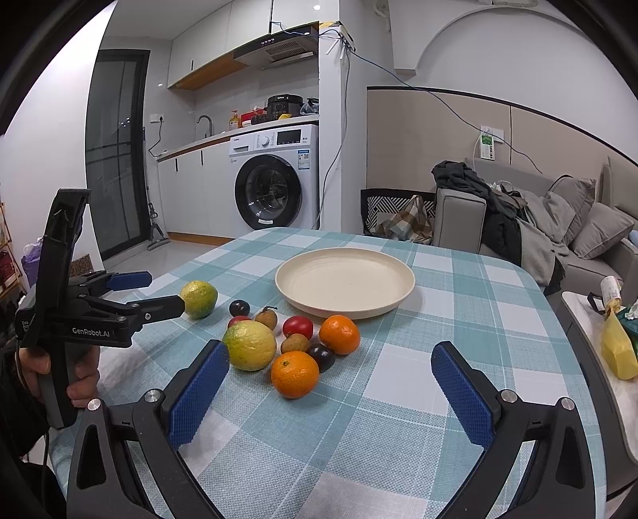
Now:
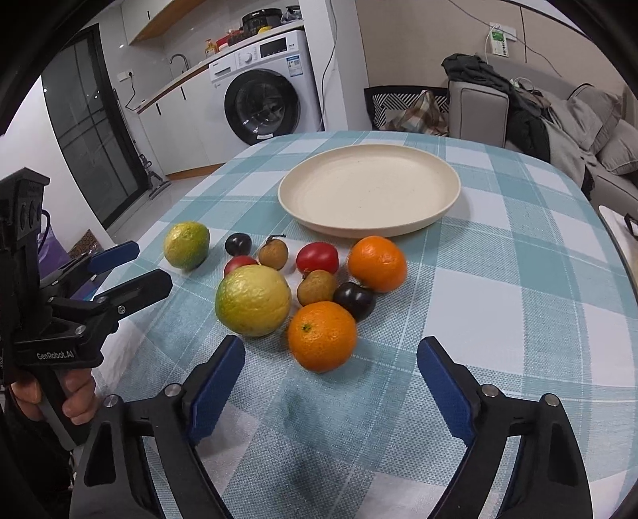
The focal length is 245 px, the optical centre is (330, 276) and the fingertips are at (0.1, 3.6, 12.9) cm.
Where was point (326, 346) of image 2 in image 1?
[297, 376]
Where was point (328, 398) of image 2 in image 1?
[293, 417]
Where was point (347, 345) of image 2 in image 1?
[311, 379]
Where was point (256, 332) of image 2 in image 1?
[248, 366]
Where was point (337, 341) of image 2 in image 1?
[305, 374]
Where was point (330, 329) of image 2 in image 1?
[301, 365]
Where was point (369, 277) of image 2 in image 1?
[332, 341]
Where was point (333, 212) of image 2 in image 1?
[315, 296]
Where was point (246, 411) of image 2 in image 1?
[230, 420]
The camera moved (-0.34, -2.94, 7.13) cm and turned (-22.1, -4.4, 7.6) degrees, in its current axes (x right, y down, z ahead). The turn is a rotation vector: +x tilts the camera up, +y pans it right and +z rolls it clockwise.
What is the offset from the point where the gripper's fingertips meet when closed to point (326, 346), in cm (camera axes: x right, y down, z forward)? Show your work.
In image 1: (297, 376)
Lens distortion: too large to triangulate
Depth by eye ~ 12.0 cm
Right of the camera = (x - centre x) * depth / focal length = (326 - 330) * 12.0 / 245 = -0.2 cm
Down from the camera = (y - centre y) * depth / focal length = (346 - 276) * 12.0 / 245 = 3.4 cm
Offset = (right, down, depth) - fingertips = (-0.2, 3.4, 12.0) - (0.1, 3.6, 12.9) = (-0.3, -0.2, -0.9) cm
Between the fingers? yes
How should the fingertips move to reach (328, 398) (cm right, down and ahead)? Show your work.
In image 1: (293, 417)
Lens distortion: too large to triangulate
Depth by eye ~ 13.0 cm
Right of the camera ~ -0.1 cm
Down from the camera ~ 7.1 cm
Offset = (right, down, depth) - fingertips = (-0.1, 7.1, 13.0) - (0.1, 3.6, 12.9) = (-0.2, 3.5, 0.1) cm
Between the fingers? no
